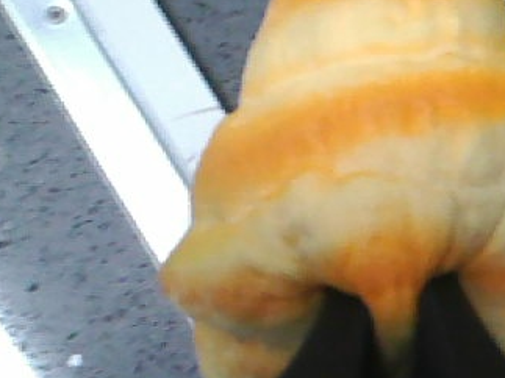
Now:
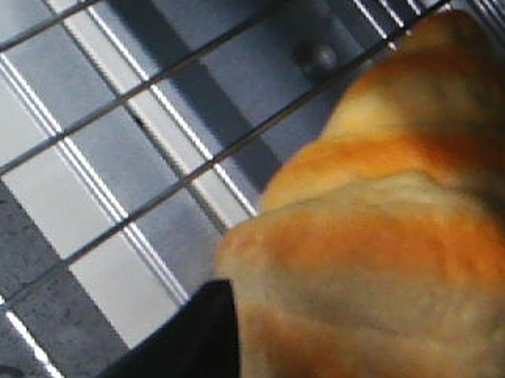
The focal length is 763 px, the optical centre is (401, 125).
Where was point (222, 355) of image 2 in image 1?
on the gripper
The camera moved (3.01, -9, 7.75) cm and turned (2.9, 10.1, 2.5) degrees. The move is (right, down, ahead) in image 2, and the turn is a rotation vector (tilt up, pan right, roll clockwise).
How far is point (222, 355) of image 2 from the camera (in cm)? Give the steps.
Match in image 1: it moves with the camera, so can't triangulate
Estimated depth ≈ 9.9 cm
